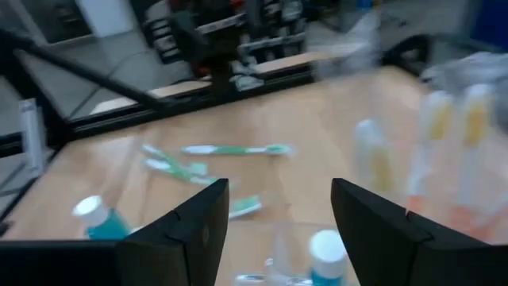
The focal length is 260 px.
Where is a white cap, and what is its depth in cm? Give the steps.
Pixel: (90, 210)
Opposite edges: (83, 200), (99, 225)
Apparent size = sqrt((99 - 83)^2 + (225 - 200)^2) = 30 px
Actual size: about 2.8 cm
Depth = focal length * actual size / apparent size = 260 * 2.8 / 30 = 24.3 cm
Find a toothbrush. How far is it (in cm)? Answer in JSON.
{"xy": [275, 149], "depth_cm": 38.4}
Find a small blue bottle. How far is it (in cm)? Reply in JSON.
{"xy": [108, 227], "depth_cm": 25.2}
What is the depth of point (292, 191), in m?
0.32
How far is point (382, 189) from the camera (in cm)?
30.0
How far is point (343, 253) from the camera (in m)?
0.18
